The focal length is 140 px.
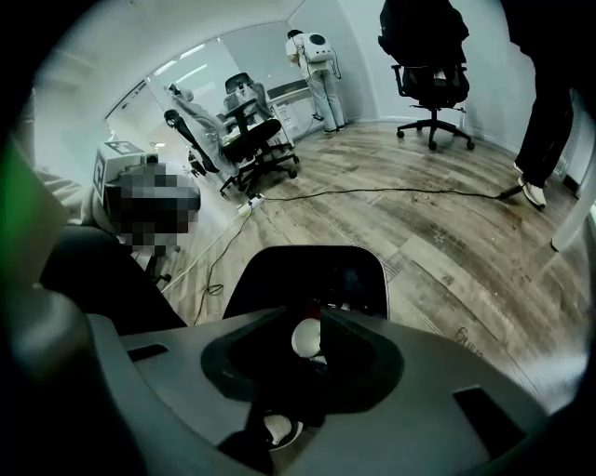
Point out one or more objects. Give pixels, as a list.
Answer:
- bin [317, 271]
- cup [306, 337]

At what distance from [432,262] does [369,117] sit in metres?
2.315

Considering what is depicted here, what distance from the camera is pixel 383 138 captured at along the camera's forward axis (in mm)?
1032

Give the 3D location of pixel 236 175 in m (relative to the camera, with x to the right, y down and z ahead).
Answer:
(-0.556, -0.523, 1.017)

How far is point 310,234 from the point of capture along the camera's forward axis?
0.595 m

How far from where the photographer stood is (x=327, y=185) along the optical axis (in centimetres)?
80.0

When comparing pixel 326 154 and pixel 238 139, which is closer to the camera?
pixel 238 139

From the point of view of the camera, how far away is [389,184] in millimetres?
610

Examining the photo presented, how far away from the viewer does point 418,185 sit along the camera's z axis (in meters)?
0.534

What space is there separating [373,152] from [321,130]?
172.1 centimetres

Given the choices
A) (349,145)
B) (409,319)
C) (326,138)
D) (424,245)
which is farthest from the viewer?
(326,138)

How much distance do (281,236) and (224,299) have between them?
0.388m

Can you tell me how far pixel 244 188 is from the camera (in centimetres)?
131.4

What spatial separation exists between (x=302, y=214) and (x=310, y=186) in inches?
10.60

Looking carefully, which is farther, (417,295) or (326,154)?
(326,154)

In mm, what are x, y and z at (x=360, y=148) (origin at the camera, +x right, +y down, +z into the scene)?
(477, -767, 1009)

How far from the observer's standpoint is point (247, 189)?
3.398 feet

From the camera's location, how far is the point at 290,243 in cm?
61.1
